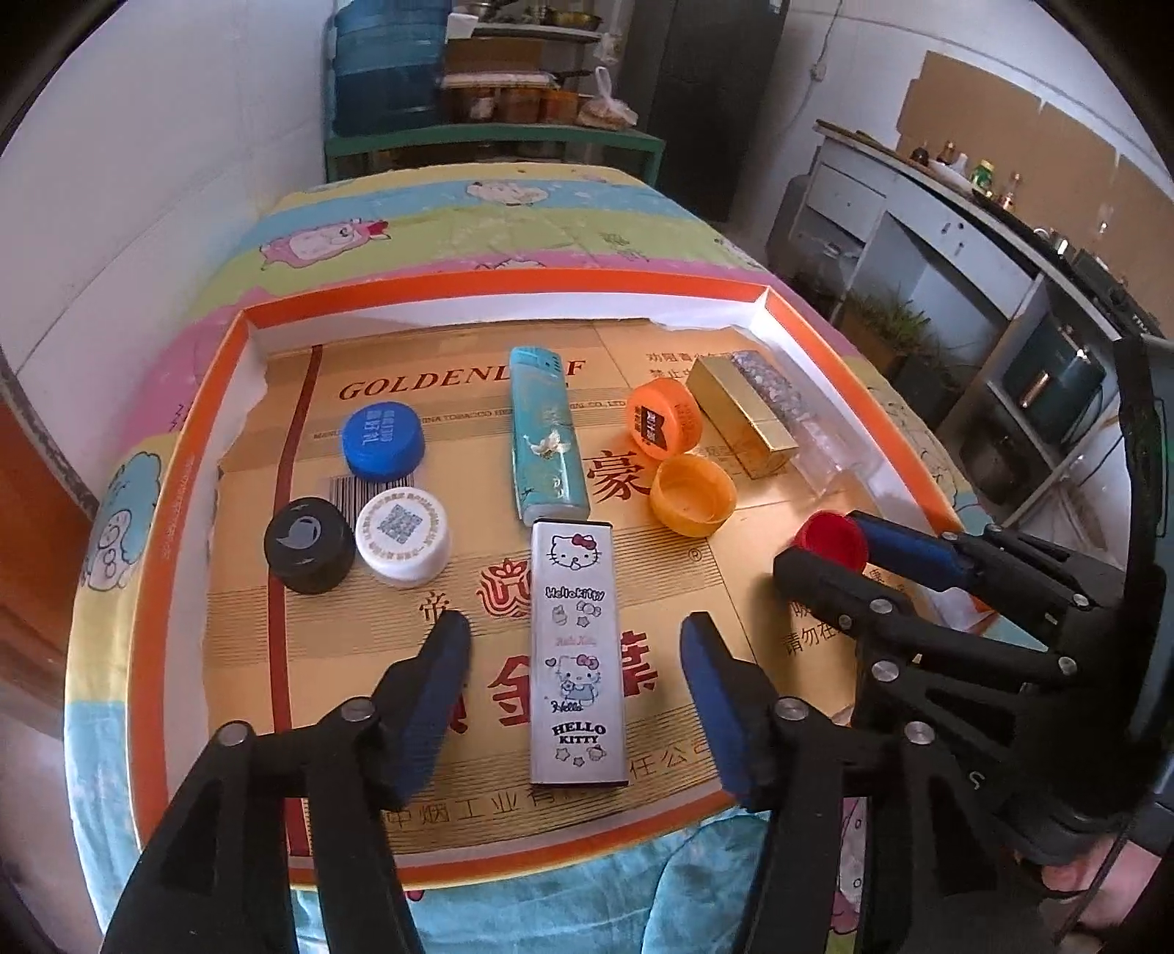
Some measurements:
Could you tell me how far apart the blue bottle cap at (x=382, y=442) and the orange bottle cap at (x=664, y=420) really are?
Around 9.9 centimeters.

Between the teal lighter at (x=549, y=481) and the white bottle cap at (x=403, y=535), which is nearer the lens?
The white bottle cap.

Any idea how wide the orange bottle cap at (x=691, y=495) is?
Around 3.0 centimeters.

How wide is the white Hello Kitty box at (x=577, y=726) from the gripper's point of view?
Around 2.4 centimeters.

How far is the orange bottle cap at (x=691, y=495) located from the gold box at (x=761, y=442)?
Around 4.1 centimeters.

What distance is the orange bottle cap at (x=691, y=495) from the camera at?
Around 15.9 centimeters.

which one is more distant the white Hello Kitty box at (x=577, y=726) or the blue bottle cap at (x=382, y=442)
The blue bottle cap.

